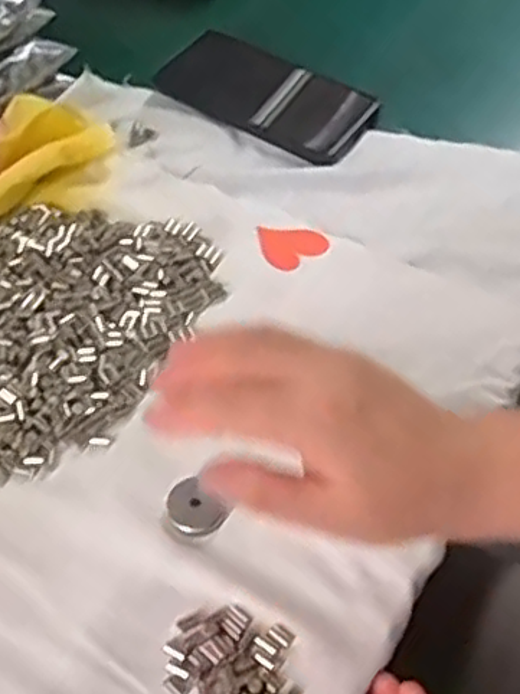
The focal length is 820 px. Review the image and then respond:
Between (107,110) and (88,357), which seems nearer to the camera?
(88,357)

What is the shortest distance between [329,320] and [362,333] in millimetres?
21

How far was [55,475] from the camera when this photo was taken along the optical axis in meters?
0.442

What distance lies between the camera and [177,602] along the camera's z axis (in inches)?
15.57

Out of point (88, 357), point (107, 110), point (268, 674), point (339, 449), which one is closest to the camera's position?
point (339, 449)

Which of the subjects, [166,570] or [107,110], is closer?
[166,570]

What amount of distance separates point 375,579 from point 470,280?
197 mm

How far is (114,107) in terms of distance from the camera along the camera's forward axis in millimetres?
620

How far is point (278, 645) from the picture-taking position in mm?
382

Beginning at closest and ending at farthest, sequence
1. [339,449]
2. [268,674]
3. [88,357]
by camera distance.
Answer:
[339,449], [268,674], [88,357]

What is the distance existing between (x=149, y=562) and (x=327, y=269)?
0.212 metres

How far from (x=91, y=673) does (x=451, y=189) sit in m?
0.364

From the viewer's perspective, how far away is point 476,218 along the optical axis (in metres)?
0.530

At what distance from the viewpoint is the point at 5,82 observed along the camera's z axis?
57.6 cm

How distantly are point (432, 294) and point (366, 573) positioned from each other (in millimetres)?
179

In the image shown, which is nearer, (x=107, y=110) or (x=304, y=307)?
(x=304, y=307)

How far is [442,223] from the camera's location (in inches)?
20.74

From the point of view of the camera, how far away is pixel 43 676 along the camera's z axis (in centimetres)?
38.2

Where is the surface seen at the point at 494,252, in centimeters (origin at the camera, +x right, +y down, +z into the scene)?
(14.4, -5.9, 51.4)

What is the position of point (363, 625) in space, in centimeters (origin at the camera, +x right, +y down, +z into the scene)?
(4.7, 12.7, 38.8)

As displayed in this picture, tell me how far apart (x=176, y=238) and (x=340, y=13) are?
0.342 meters

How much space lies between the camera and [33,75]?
0.589 metres

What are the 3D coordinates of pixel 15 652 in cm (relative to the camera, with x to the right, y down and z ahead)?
(-11.5, 14.3, 38.8)
